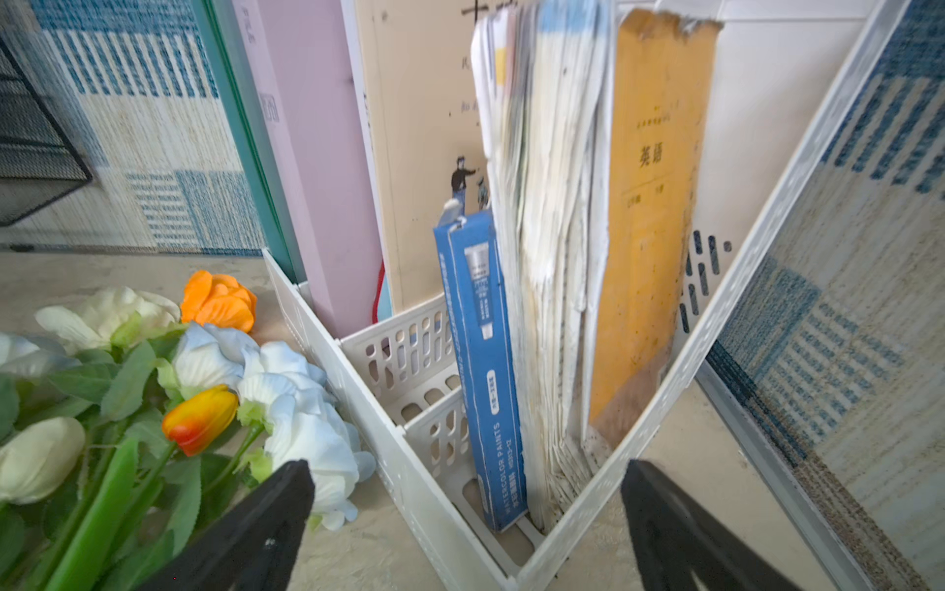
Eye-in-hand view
Distance of the white plastic file rack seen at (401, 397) from the gripper fingertips?
Options: 21.2 centimetres | 44.3 centimetres | 14.7 centimetres | 30.7 centimetres
21.2 centimetres
Must the jaws be moved left so they line up with the tall orange-yellow tulip seen at (198, 419)?
Options: Yes | No
Yes
The stem seen at (257, 427) sits on which side of the fingers, left or right?
Options: right | left
left
How far does the hand need to go straight ahead to be even with the tall orange-yellow tulip seen at (198, 419)?
Options: 52.7 centimetres | 5.3 centimetres | 24.5 centimetres | 11.4 centimetres
11.4 centimetres
